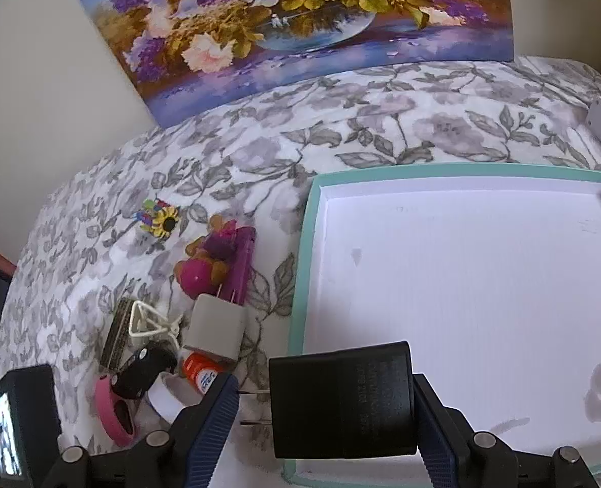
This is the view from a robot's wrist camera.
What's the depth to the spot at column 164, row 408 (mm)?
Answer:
The spot at column 164, row 408 sits about 180 mm away.
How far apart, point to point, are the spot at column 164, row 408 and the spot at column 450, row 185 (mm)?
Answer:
Just about 278 mm.
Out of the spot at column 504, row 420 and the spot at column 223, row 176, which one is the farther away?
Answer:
That's the spot at column 223, row 176.
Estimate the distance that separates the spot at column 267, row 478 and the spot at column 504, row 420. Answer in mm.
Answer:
They're about 166 mm apart.
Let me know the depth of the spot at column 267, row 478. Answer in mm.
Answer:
The spot at column 267, row 478 sits about 172 mm away.
